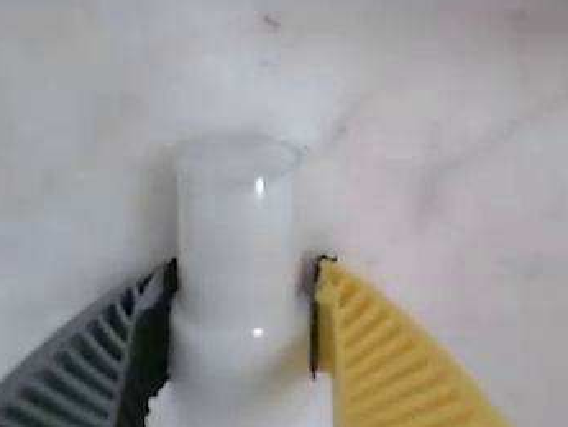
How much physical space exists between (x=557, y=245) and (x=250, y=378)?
6.9cm

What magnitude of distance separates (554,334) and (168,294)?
0.271 ft

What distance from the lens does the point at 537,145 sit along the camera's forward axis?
143mm

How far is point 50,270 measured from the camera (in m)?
0.157

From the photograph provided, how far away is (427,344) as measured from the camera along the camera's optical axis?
11.0 cm

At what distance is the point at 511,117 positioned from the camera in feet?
0.466

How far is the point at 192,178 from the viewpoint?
0.392ft

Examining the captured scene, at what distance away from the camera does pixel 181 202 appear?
124 mm

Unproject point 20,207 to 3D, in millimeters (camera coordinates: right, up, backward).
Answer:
(-54, 1, -151)

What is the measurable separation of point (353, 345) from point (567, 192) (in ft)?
0.201

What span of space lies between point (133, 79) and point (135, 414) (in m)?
0.066

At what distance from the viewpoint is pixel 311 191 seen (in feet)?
0.492

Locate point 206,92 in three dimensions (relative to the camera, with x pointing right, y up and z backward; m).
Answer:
(-0.015, 0.023, -0.142)

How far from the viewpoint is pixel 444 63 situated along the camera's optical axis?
0.139m

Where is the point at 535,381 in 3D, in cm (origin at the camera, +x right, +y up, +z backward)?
(5.3, -3.5, -16.2)

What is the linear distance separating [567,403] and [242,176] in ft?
0.308

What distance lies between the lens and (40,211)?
0.151 m

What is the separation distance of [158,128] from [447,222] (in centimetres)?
6.1
